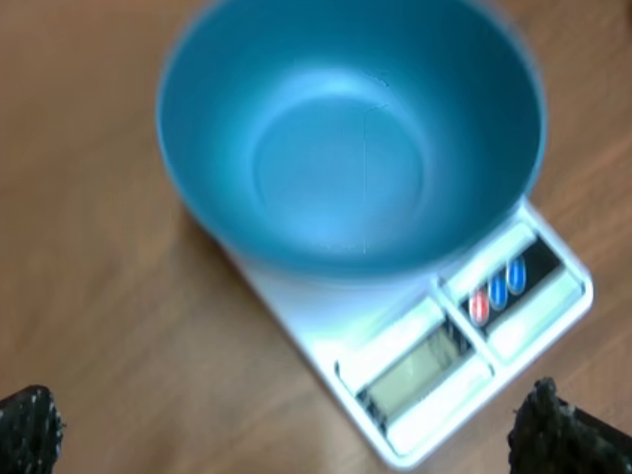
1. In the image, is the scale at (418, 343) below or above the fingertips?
above
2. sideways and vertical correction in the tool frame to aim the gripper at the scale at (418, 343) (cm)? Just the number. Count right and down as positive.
(6.4, 8.6)
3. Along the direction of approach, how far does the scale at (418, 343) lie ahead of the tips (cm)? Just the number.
13.3
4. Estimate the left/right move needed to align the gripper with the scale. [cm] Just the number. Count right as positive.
6.4
